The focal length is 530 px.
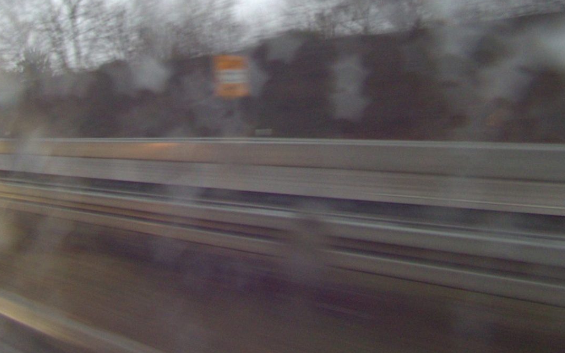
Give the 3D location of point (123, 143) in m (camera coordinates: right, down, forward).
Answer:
(-9.63, -1.91, 30.98)

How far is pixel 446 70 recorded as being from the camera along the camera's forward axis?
2116 centimetres

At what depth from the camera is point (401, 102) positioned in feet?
73.8

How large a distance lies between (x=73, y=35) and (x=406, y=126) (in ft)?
82.9

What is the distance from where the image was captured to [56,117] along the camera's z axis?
122ft

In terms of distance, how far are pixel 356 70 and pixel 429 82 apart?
256 inches

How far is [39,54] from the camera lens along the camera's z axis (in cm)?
4238

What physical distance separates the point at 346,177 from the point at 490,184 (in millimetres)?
881

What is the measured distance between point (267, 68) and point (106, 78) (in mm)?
17468

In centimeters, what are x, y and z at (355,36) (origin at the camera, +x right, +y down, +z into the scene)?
(357, -677, 2622)

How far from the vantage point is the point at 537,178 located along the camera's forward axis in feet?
9.70

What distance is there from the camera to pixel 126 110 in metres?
35.4

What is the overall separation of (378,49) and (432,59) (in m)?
2.15

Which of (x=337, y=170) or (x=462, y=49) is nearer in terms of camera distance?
(x=337, y=170)

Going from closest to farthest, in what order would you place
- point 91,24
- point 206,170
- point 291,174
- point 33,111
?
point 291,174 < point 206,170 < point 91,24 < point 33,111

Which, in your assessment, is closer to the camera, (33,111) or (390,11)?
(390,11)

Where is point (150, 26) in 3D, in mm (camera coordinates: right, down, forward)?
(-7715, -8503, 29524)

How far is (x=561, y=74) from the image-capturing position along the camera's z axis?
60.3 ft

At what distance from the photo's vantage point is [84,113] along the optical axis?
33.1 meters

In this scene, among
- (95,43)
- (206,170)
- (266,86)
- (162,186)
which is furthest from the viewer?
(95,43)

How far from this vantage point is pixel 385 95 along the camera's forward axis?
22.2m

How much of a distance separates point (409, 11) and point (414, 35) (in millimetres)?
3283

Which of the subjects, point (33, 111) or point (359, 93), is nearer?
point (359, 93)
